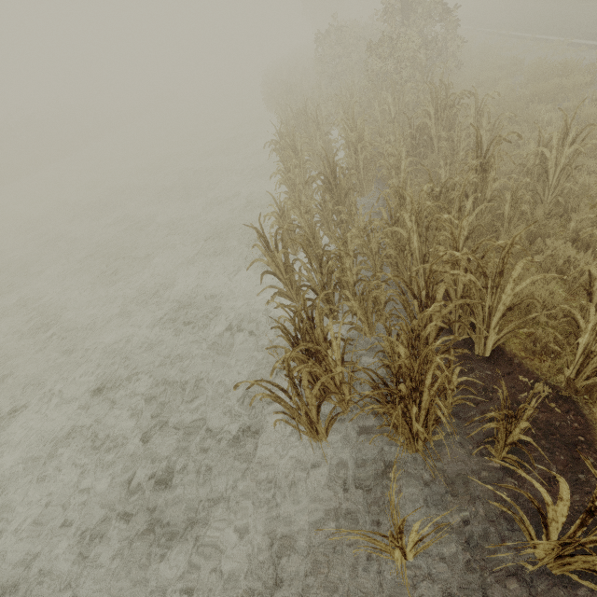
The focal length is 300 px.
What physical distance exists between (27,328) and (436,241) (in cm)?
1036

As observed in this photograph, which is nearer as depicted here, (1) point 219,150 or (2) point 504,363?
(2) point 504,363

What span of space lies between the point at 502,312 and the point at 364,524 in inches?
107

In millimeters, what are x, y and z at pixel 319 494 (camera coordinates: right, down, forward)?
(241, 2257, 3432)

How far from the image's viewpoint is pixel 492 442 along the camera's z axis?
10.7 feet

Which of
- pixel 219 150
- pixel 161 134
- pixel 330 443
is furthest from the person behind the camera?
pixel 161 134

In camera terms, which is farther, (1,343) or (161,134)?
(161,134)

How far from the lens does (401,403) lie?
8.64ft

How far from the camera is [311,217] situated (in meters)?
6.41

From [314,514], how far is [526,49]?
1948cm

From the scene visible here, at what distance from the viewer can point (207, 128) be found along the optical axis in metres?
24.9

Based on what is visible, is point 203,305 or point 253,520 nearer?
point 253,520

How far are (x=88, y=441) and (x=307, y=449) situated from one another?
3758 mm

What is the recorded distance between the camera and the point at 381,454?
11.6ft

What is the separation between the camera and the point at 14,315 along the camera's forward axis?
9055mm

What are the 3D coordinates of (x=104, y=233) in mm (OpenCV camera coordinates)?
(-7987, -2662, 12258)

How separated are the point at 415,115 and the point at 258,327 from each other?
253 inches

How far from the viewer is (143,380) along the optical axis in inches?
219

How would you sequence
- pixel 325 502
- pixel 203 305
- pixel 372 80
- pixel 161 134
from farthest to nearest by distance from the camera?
pixel 161 134 → pixel 372 80 → pixel 203 305 → pixel 325 502

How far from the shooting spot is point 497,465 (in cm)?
310

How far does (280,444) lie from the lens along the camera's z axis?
3.98 meters

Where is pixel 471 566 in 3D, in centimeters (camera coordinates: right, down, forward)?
(154, 239, 266)
